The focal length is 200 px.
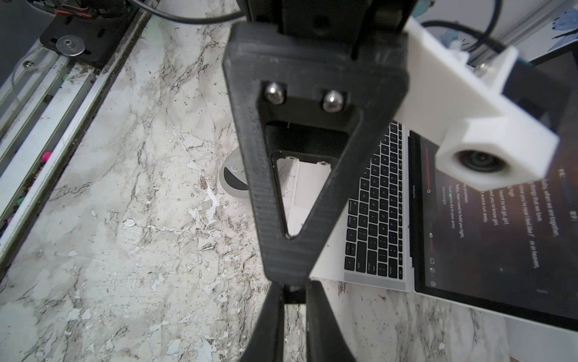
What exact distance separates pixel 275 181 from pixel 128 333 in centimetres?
26.8

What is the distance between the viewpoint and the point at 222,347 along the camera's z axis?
23.7 centimetres

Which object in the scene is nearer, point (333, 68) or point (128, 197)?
point (333, 68)

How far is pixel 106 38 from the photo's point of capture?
281 millimetres

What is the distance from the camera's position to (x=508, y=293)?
0.23 m

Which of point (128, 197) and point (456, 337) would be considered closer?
point (128, 197)

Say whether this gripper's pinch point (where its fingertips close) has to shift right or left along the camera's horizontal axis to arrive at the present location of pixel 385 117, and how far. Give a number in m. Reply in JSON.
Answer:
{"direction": "right", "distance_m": 0.031}

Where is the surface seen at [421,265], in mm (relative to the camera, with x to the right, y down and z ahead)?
(201, 122, 310)

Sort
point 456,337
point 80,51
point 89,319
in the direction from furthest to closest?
point 456,337
point 80,51
point 89,319

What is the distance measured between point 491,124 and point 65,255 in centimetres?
36.7

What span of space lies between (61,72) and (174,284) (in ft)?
0.98

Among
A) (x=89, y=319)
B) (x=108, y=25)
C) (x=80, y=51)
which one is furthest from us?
(x=108, y=25)

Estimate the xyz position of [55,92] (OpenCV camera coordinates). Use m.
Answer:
(-0.307, -0.106, 0.264)

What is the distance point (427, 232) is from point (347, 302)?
0.16 meters

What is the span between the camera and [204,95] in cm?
31.1

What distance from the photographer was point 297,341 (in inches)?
10.20

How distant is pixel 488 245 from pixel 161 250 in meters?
0.41

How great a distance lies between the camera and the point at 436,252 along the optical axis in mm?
299

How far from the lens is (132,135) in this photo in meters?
0.27

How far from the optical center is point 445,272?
28.3 centimetres

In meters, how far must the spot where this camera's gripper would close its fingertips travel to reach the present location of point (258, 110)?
0.08

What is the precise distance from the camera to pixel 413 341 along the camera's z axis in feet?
0.98

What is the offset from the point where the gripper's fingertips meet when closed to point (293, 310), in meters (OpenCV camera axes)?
(0.003, 0.110, 0.171)

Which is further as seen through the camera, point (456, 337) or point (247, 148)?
point (456, 337)

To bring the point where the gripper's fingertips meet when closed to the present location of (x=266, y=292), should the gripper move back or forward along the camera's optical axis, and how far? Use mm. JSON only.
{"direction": "forward", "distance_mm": 169}

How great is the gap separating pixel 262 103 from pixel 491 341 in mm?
506

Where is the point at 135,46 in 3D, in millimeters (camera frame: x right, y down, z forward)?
(-233, -186, 302)
